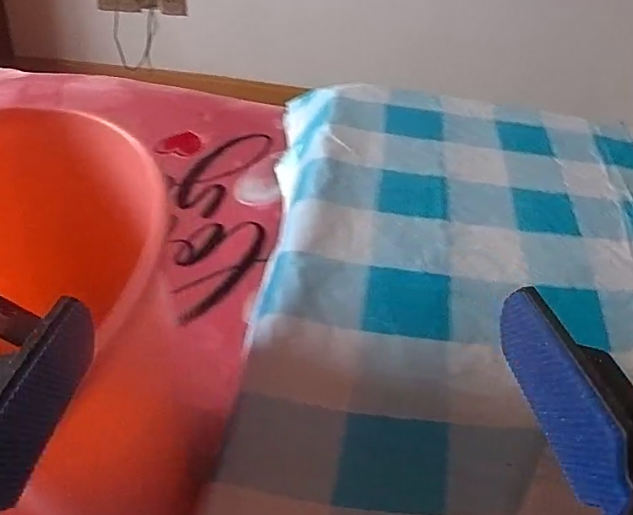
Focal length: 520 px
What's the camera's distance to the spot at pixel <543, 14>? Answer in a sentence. The spot at pixel <543, 14> has a depth from the camera of 1291mm.
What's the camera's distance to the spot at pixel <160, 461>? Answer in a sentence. The spot at pixel <160, 461> has a depth from the camera of 214mm.
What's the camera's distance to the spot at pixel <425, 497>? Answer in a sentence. The spot at pixel <425, 497> has a depth from the camera of 246mm.
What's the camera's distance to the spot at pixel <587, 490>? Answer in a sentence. The spot at pixel <587, 490> has a depth from the camera of 73mm.
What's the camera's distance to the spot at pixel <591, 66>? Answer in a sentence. The spot at pixel <591, 66> has a depth from the camera of 1365mm.
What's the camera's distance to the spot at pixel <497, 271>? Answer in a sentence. The spot at pixel <497, 271> has a depth from the camera of 357mm.
